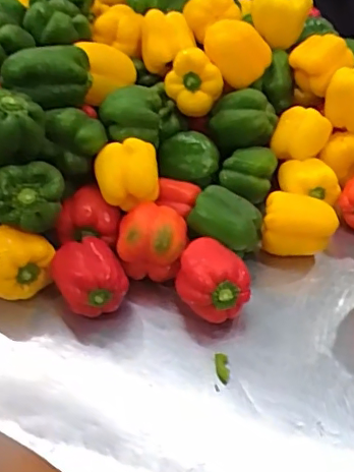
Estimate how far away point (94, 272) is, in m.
0.69
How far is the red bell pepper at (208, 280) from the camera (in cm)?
72.8
